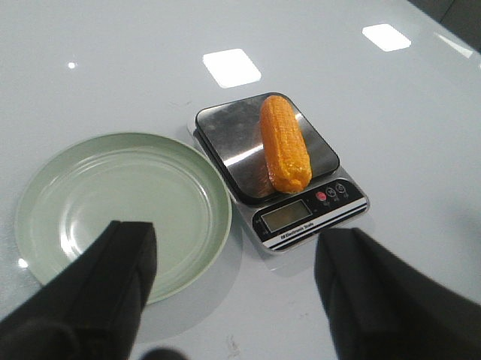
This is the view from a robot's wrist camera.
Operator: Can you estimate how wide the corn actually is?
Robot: 4.2 cm
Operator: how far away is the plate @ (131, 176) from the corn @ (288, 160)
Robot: 17.1 cm
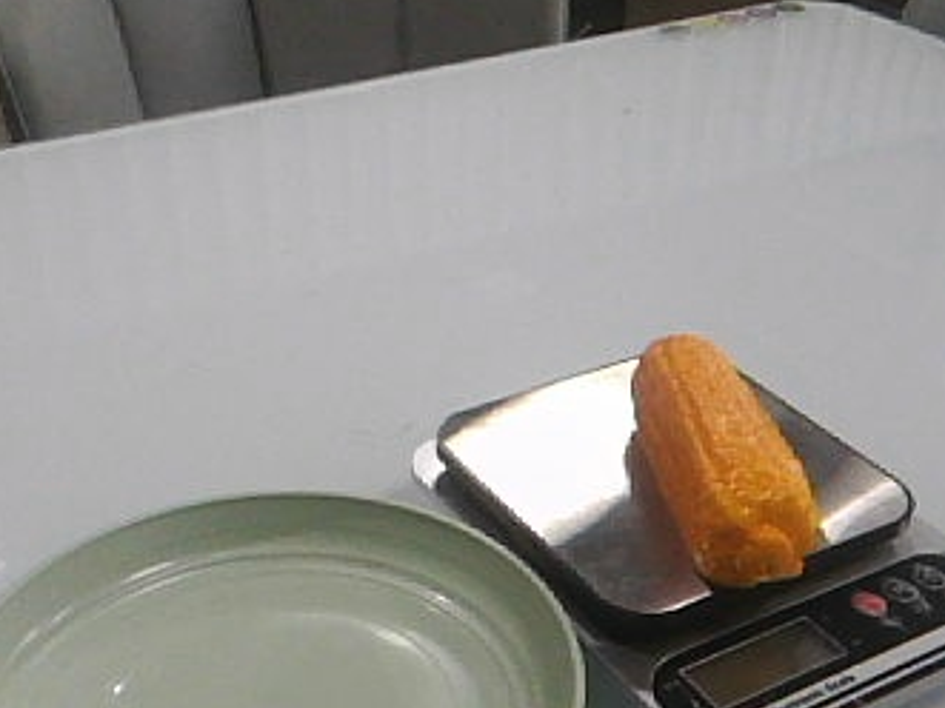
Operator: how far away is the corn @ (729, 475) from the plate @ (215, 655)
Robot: 18.2 cm
